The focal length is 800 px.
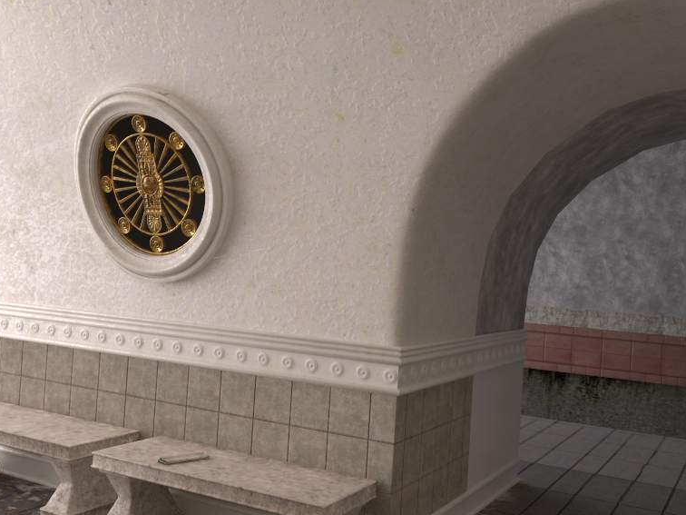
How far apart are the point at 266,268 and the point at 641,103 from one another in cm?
258

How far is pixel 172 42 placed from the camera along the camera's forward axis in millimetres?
4457

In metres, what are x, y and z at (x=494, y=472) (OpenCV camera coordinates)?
(1.12, 1.59, 6.03)

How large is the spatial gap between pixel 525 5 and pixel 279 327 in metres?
2.20

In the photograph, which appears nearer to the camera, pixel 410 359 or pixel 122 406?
pixel 410 359

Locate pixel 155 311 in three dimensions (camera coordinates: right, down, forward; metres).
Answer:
(-1.20, 0.35, 5.11)

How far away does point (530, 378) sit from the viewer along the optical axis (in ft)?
40.3

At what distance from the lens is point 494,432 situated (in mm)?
5983

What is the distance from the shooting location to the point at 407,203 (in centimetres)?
422

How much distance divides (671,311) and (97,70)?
9.06m

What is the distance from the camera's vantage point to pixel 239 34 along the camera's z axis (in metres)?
4.25

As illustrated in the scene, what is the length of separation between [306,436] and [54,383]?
202 centimetres

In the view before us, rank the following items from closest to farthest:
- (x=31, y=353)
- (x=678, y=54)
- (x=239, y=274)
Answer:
1. (x=678, y=54)
2. (x=239, y=274)
3. (x=31, y=353)

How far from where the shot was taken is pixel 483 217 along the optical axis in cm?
515

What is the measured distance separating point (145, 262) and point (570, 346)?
330 inches

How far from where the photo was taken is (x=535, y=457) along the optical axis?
752 cm

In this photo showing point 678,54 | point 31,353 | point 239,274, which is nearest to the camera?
point 678,54

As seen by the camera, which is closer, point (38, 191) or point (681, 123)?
point (38, 191)

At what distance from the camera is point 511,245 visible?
5957 millimetres

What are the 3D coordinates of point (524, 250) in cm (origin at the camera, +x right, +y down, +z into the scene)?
(140, -6, 631)

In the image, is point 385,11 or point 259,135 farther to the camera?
point 259,135

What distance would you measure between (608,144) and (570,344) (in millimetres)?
6520

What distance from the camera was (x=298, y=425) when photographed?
181 inches
